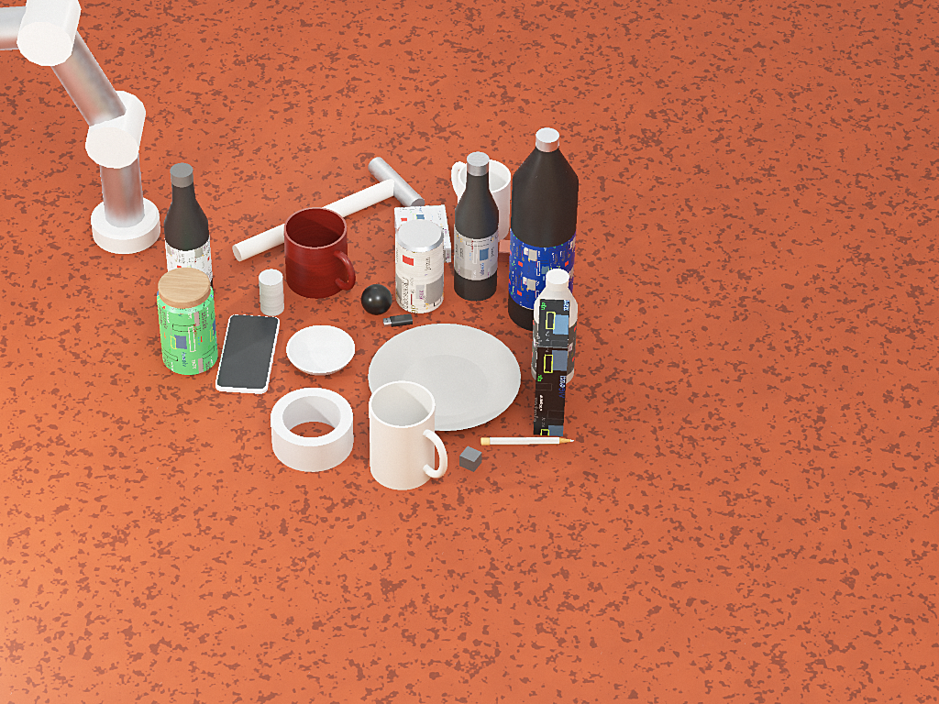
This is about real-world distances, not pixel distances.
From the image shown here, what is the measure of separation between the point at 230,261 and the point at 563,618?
0.787m

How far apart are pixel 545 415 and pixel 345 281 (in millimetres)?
395

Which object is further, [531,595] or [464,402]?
[464,402]

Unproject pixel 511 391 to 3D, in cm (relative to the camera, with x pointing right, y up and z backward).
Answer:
(5.5, -5.3, -340.1)

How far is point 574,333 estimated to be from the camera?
3387 millimetres

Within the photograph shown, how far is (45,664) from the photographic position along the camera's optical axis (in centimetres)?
308.4

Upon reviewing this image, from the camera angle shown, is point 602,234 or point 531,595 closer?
point 531,595

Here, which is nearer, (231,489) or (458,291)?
(231,489)

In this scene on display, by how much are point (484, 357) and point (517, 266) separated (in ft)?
0.431

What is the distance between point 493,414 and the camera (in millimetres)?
3368

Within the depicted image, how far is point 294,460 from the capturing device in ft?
10.853

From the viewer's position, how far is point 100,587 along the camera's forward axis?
317.2cm

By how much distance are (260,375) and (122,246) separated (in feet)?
1.052

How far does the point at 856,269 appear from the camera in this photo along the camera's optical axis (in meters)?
3.612

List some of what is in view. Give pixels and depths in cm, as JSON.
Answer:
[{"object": "phone", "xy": [248, 354], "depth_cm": 345.9}, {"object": "bottle", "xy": [476, 234], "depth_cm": 346.6}]

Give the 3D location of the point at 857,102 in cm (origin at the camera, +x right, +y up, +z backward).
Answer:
(58.7, 37.8, -388.2)

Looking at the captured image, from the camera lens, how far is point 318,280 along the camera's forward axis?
3528 millimetres

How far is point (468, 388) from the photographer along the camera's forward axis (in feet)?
11.236
